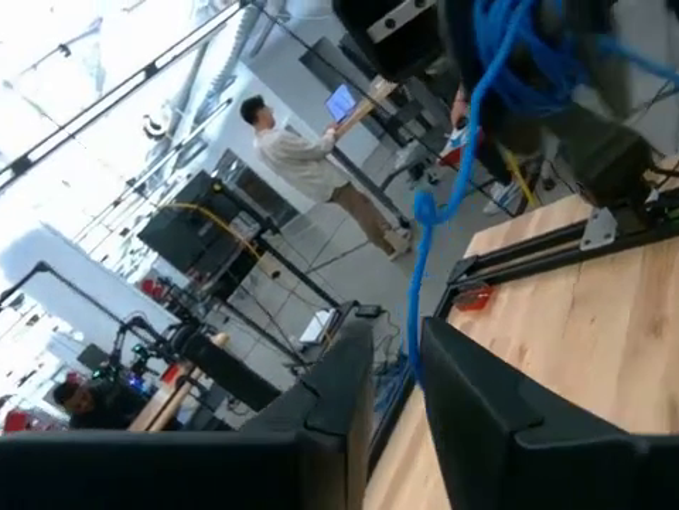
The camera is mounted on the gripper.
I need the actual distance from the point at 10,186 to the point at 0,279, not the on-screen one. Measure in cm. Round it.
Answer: About 69 cm.
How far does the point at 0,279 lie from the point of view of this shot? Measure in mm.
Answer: About 3072 mm.
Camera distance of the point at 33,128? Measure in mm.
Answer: About 3435 mm.
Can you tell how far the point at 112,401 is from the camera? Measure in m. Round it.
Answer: About 2.81 m.
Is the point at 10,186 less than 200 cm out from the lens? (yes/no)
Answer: No.
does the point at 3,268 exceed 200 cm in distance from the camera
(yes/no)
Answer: Yes.
